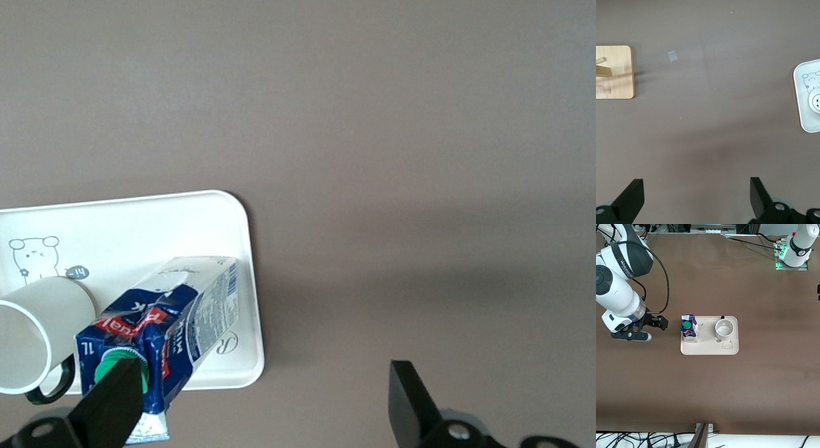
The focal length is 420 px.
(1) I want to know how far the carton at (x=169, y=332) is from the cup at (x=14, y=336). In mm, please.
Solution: About 279 mm.
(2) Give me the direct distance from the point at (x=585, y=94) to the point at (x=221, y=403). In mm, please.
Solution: The distance is about 495 mm.
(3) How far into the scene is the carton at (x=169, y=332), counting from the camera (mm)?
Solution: Looks like 289 mm.
